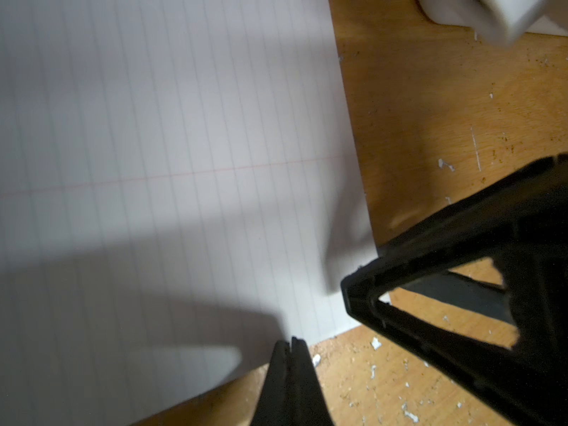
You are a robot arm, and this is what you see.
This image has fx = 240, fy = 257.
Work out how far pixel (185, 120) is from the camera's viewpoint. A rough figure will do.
Around 0.09 m.
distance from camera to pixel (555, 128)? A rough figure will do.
Around 0.22 m.
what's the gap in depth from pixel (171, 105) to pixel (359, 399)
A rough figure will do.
Around 0.03 m.
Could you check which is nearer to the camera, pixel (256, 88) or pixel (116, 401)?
Pixel (116, 401).
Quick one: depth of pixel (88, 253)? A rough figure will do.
Around 0.08 m.
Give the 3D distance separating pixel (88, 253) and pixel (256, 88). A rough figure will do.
Around 0.09 m.
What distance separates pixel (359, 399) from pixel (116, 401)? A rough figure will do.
Around 0.11 m.
